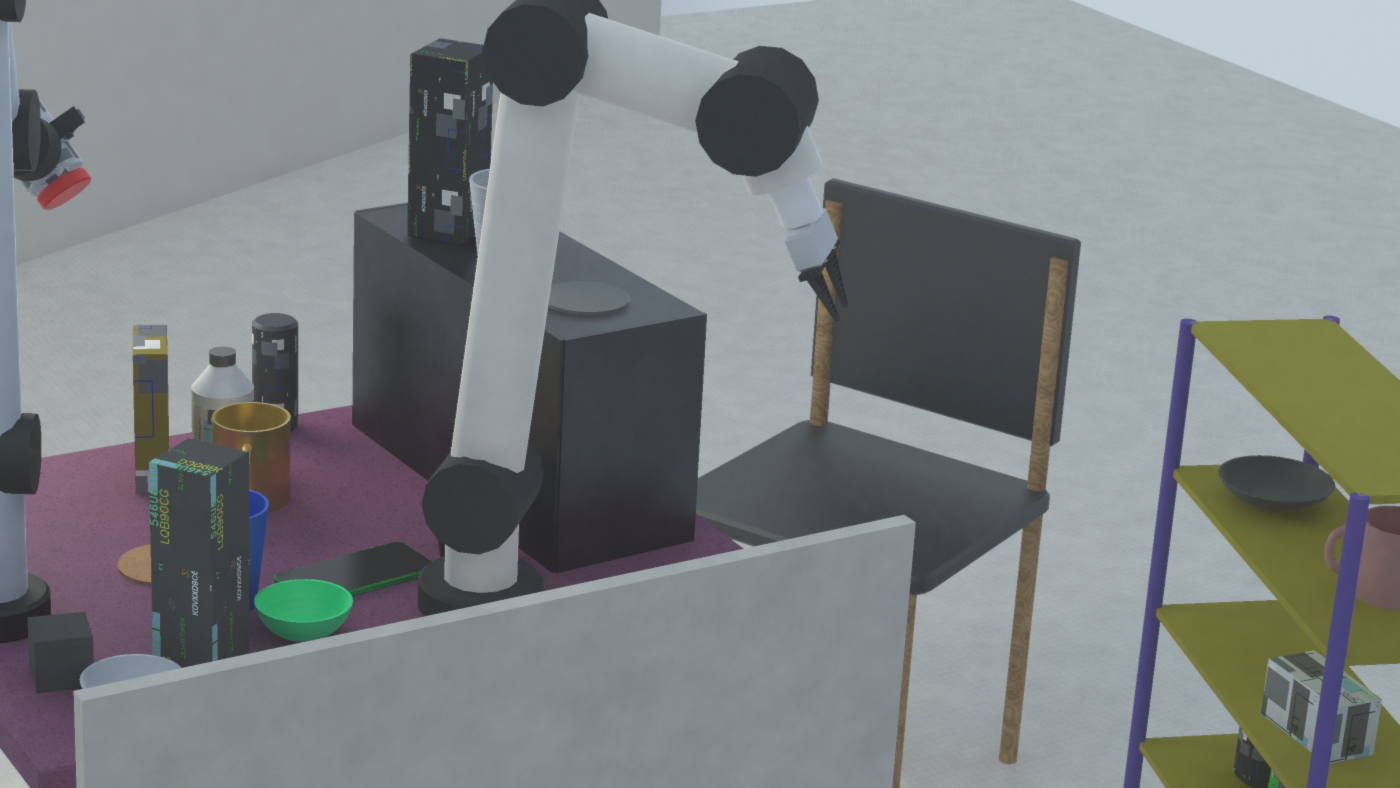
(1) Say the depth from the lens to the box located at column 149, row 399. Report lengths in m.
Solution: 3.18m.
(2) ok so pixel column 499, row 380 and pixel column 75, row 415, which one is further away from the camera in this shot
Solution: Pixel column 75, row 415.
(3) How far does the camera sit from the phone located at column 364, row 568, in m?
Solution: 3.05m.
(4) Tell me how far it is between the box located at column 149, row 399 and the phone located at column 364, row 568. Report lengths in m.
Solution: 0.33m.
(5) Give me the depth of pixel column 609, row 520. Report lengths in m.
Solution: 3.10m.
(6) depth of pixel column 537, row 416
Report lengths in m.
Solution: 3.06m.
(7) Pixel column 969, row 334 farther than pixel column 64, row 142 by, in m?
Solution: 1.23m.
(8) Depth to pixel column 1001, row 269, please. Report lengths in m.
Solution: 4.27m.
